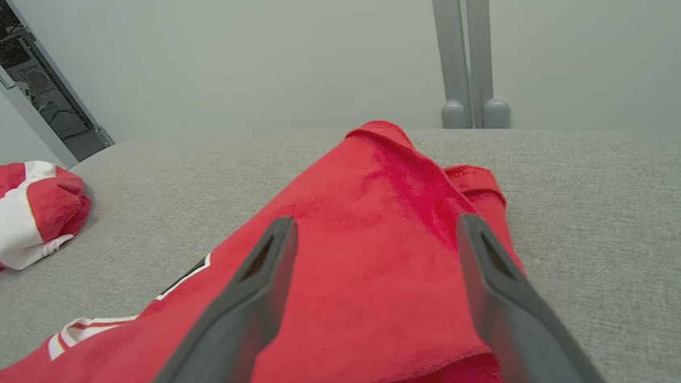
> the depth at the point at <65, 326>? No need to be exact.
0.28 metres
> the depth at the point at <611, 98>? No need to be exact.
0.54 metres
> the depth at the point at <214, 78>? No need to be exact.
0.85 metres
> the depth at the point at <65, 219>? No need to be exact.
0.37 metres
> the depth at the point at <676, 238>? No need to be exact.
0.20 metres
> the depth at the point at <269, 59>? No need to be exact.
0.76 metres
